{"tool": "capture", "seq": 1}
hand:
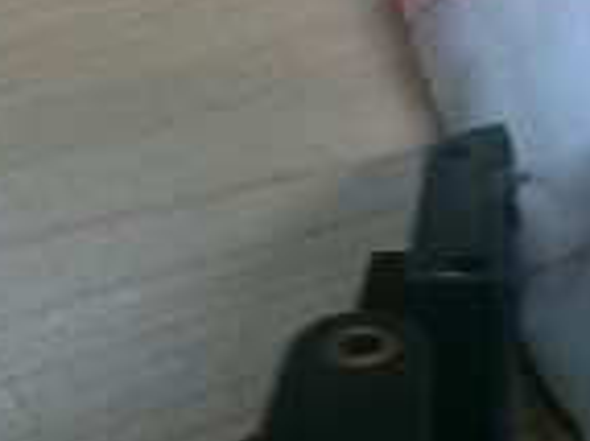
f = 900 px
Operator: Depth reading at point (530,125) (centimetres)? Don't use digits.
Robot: ten centimetres
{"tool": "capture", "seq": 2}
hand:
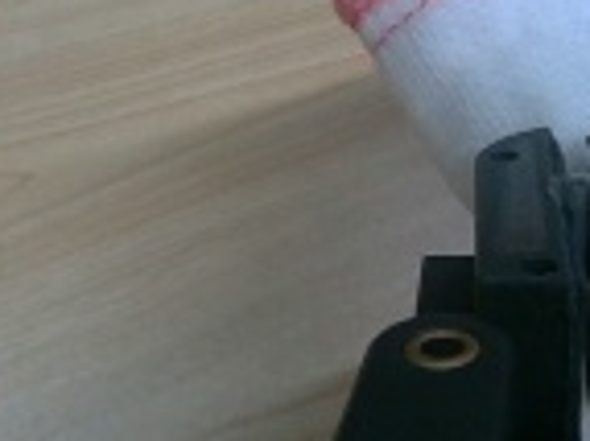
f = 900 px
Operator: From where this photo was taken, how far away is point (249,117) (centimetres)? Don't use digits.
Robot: twenty-one centimetres
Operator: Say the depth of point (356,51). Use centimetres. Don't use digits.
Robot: twenty-two centimetres
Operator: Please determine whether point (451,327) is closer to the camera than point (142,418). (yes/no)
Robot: yes
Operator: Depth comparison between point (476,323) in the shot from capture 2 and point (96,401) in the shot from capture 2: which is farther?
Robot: point (96,401) in the shot from capture 2
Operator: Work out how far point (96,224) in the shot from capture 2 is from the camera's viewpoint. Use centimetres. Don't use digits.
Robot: nineteen centimetres
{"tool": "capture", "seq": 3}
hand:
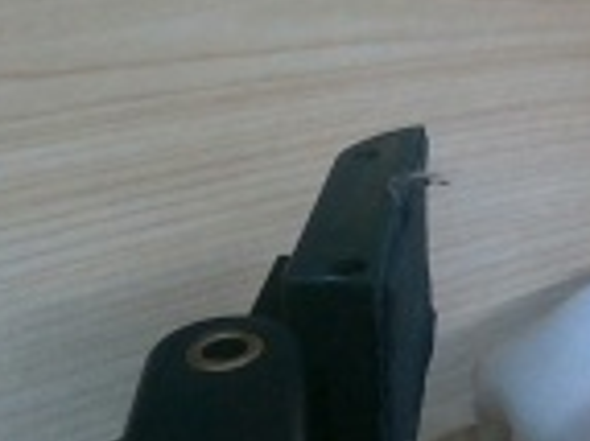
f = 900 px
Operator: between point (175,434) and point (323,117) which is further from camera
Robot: point (323,117)
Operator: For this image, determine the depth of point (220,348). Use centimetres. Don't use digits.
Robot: seven centimetres
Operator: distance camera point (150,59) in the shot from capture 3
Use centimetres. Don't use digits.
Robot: nineteen centimetres
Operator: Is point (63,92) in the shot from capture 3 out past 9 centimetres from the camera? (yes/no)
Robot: yes
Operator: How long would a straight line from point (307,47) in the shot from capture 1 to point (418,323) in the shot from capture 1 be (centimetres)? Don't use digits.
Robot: six centimetres
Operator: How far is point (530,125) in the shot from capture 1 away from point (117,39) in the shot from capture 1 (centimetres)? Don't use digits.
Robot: six centimetres
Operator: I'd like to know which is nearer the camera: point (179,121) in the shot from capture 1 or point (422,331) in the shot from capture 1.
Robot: point (422,331) in the shot from capture 1
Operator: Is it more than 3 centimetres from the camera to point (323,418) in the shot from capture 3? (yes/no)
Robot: yes
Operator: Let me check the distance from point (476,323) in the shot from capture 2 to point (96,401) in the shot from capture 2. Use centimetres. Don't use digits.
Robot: eleven centimetres
